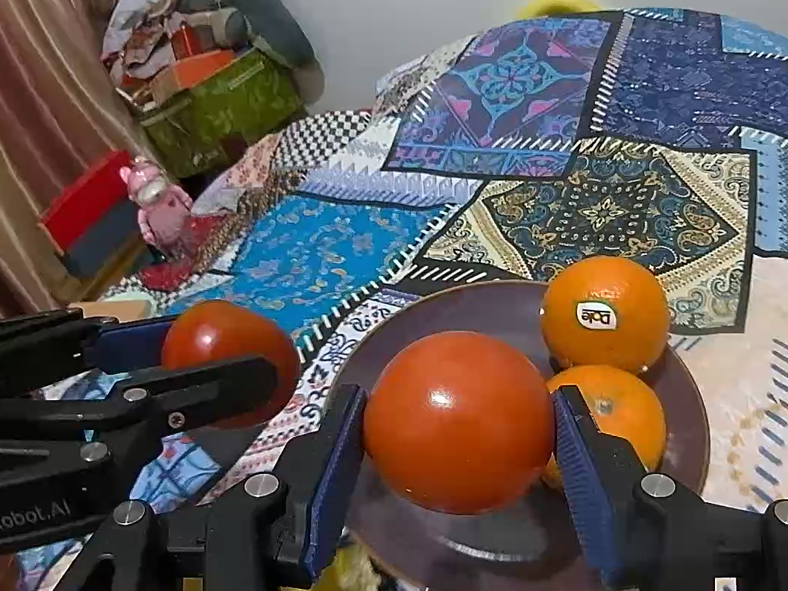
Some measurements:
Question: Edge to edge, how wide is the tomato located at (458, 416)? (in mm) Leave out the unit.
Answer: 45

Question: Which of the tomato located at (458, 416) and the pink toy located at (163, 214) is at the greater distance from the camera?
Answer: pink toy

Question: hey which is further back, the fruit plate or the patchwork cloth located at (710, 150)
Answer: patchwork cloth

